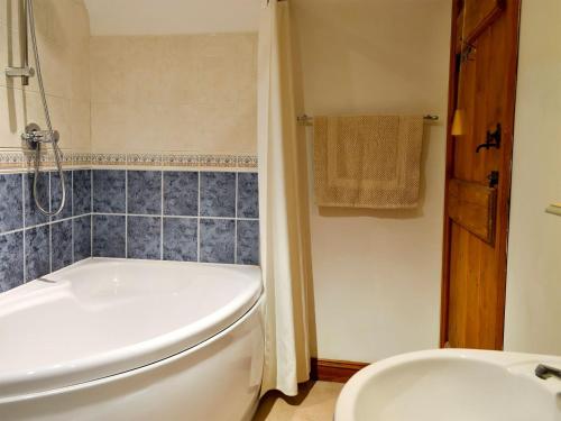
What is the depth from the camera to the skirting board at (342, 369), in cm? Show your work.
Edges: (311, 360), (368, 364)
Physical span across the line of sight ~ 31.5 cm
Span in the image = sqrt((368 - 311)**2 + (364 - 360)**2) = 57 px
Focal length ~ 490 px
Distance from the camera = focal length * physical span / span in the image = 490 * 31.5 / 57 = 270.8 cm
